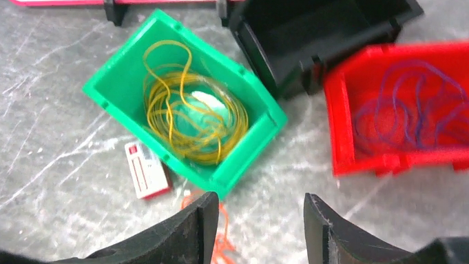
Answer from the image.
Prompt: How far is the black bin near (297, 35) laterally from where the fingertips are (cm)?
Response: right by 3.9

Prompt: Given the gripper's current pointing direction, how far ahead of the fingertips is the small red-and-white box near (151, 181) (cm)? Number only.
Response: 12.4

Prompt: Moving forward 10 centimetres along where it's aimed, does the hand stay short of the black bin near (297, 35)? (Y/N)
Response: Y

Prompt: Could you work out how far sideways the hand must move to line up with the small red-and-white box near (151, 181) (cm)?
Response: left by 13.4

